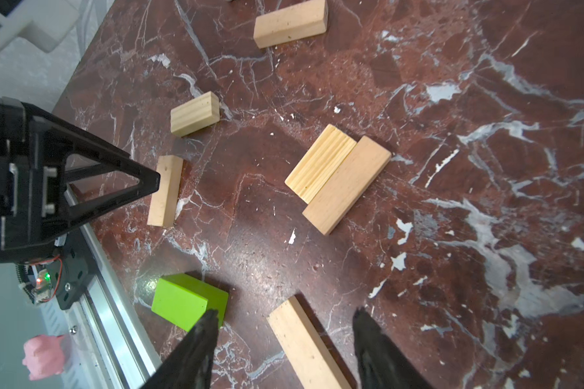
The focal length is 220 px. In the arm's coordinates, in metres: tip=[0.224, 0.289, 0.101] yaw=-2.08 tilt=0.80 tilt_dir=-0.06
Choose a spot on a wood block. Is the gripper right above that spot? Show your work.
Wood block: pixel (333, 145)
Where the gripper would land: (327, 287)
Error right in the image ≈ 0.014 m
Error up in the image ≈ 0.104 m
Image right, in the arm's axes = (cos(yaw), sin(yaw)) = (cos(-2.08), sin(-2.08)) = (-0.487, -0.873)
Image up, in the arm's axes = (-sin(yaw), cos(yaw)) = (0.873, -0.487)
Move = error right · image right + error up · image up = 0.014 · (-0.487, -0.873) + 0.104 · (0.873, -0.487) = (0.084, -0.063) m
Target = tip + move = (0.224, 0.289) + (0.084, -0.063) = (0.308, 0.226) m
Distance to move = √(0.084² + (-0.063)²) = 0.105 m
Lined up (within 0.02 m)? 0.105 ≥ 0.02, so no
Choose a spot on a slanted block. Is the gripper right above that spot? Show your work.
Slanted block: pixel (184, 296)
Where the gripper would land: (327, 287)
Error right in the image ≈ -0.118 m
Error up in the image ≈ -0.009 m
Image right, in the arm's axes = (cos(yaw), sin(yaw)) = (cos(-2.08), sin(-2.08)) = (-0.487, -0.873)
Image up, in the arm's axes = (-sin(yaw), cos(yaw)) = (0.873, -0.487)
Move = error right · image right + error up · image up = -0.118 · (-0.487, -0.873) + (-0.009) · (0.873, -0.487) = (0.050, 0.107) m
Target = tip + move = (0.224, 0.289) + (0.050, 0.107) = (0.274, 0.396) m
Distance to move = √(0.050² + 0.107²) = 0.118 m
Lined up (within 0.02 m)? 0.118 ≥ 0.02, so no
